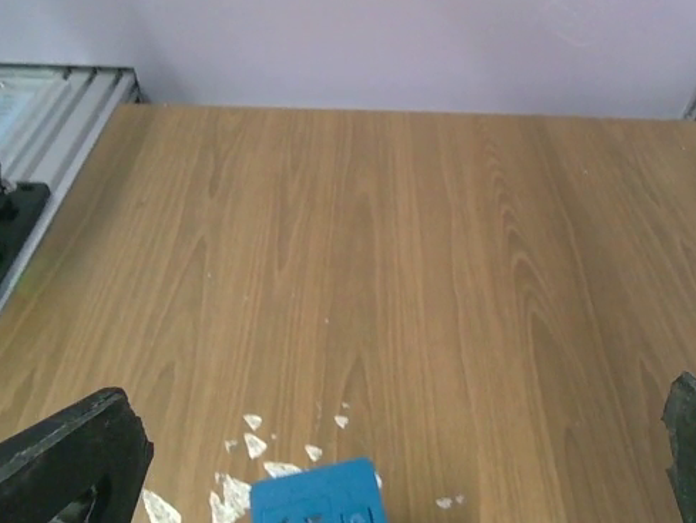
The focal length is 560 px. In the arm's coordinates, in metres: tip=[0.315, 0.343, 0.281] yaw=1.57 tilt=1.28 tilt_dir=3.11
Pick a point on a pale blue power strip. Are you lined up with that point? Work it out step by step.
Pale blue power strip: at (320, 516)
Spot straight below the gripper: below the picture
Offset right in the picture ~ -0.020 m
Offset up in the picture ~ 0.047 m
Picture right, in the arm's axes = (cos(yaw), sin(yaw)) = (cos(1.57), sin(1.57)) = (0.001, 1.000)
Picture up, in the arm's axes = (-sin(yaw), cos(yaw)) = (-1.000, 0.001)
Move = offset right * picture right + offset up * picture up = -0.020 * (0.001, 1.000) + 0.047 * (-1.000, 0.001) = (-0.047, -0.020) m
Goal = tip + move = (0.315, 0.343) + (-0.047, -0.020) = (0.268, 0.323) m
Distance to move = sqrt((-0.047)**2 + (-0.020)**2) = 0.051 m
Lined up (within 0.02 m)? 0.051 >= 0.02, so no
